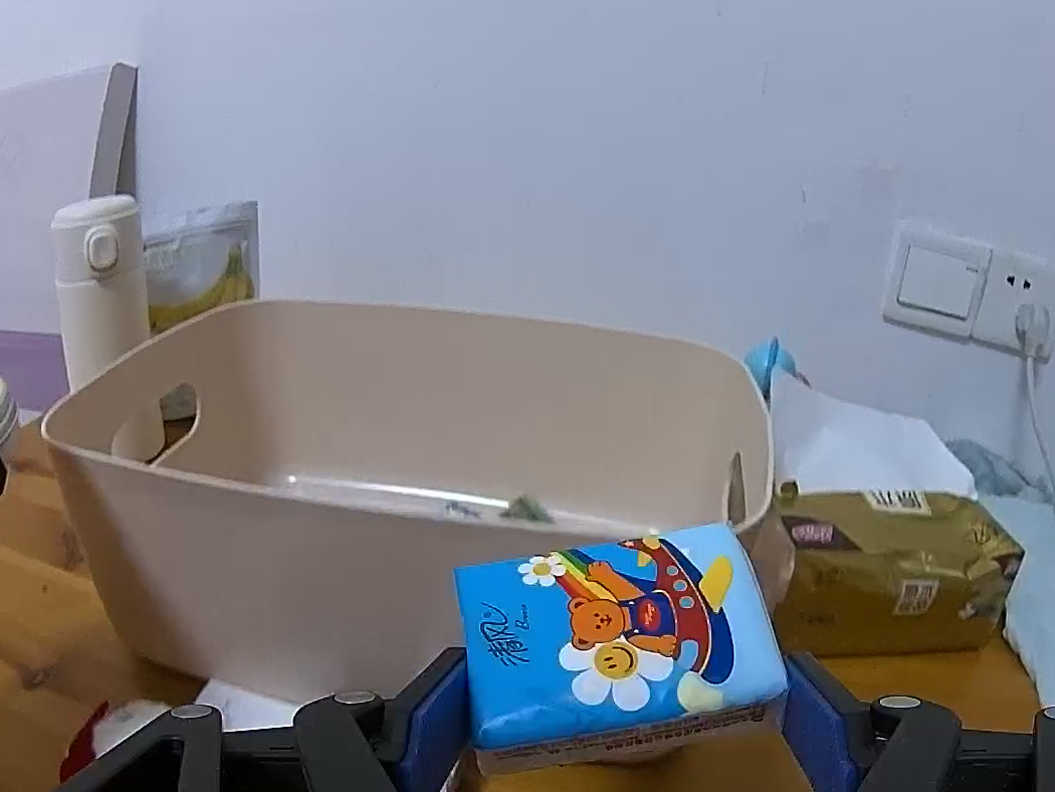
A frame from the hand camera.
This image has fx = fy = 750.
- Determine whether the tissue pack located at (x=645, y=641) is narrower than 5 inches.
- yep
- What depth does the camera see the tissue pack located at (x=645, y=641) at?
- 5.1 inches
